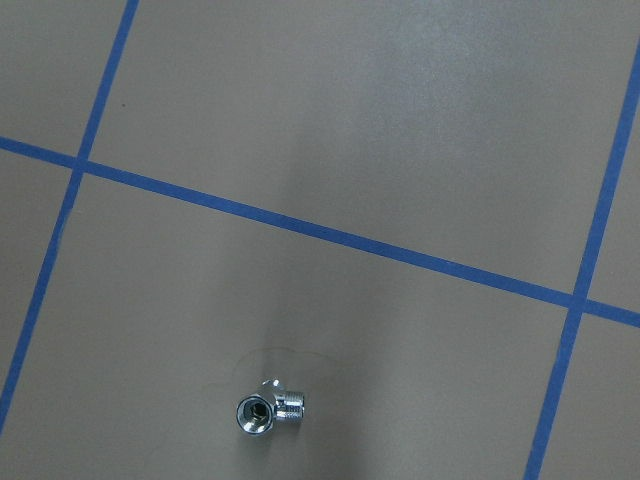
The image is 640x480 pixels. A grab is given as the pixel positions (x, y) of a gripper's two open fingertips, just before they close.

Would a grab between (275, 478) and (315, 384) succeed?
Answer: No

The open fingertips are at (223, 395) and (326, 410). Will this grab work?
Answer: Yes

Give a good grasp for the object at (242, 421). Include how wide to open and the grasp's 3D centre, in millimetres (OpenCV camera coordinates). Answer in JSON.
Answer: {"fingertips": [[267, 437], [280, 373]], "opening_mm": 45, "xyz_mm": [-32, 116, 321]}

